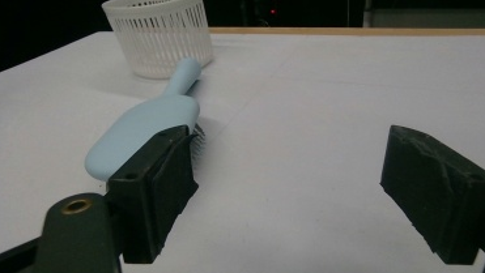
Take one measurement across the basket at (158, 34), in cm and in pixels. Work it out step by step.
Real span ~ 11.8 cm
Opposite edges: (118, 41), (205, 11)
Span in the image = sqrt((205 - 118)**2 + (41 - 11)**2) = 92 px
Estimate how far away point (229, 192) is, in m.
0.204
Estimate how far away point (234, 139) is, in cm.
25.4
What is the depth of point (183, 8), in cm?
33.5
